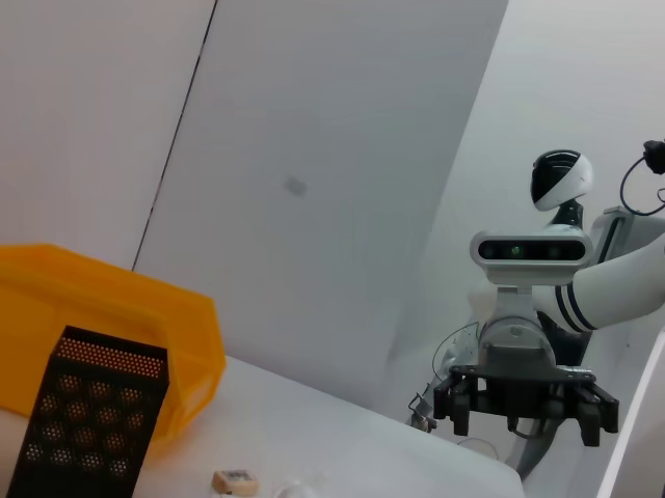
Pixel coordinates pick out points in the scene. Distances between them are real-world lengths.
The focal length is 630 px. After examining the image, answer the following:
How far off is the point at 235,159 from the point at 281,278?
18.4 cm

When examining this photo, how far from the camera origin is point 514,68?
89.57 inches

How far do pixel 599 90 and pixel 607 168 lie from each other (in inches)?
10.88

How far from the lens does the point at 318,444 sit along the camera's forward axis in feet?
2.22

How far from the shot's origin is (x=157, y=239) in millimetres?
925

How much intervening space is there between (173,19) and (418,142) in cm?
35.9

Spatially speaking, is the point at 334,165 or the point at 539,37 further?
the point at 539,37

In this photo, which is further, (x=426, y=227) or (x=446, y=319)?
(x=446, y=319)

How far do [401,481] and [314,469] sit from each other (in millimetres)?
101

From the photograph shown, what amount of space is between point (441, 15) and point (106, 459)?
28.32 inches

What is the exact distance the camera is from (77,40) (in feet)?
2.09

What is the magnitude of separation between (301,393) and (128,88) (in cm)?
43.7

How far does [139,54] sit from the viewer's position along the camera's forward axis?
2.473 feet

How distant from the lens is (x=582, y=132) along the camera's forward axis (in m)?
2.27

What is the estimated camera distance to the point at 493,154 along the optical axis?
91.07 inches

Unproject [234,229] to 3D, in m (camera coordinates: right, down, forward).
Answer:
(-0.132, -0.032, 0.913)

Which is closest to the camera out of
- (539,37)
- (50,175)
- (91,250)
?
(50,175)

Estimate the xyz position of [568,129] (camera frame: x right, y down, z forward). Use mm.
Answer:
(868, -439, 2278)

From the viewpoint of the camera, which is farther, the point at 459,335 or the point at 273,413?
the point at 459,335

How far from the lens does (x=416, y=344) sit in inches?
94.19

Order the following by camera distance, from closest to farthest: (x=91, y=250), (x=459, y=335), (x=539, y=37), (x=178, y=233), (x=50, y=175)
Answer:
1. (x=50, y=175)
2. (x=91, y=250)
3. (x=178, y=233)
4. (x=459, y=335)
5. (x=539, y=37)

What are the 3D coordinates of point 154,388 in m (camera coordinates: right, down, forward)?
(-0.105, 0.084, 0.391)

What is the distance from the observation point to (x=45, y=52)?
59.9 cm
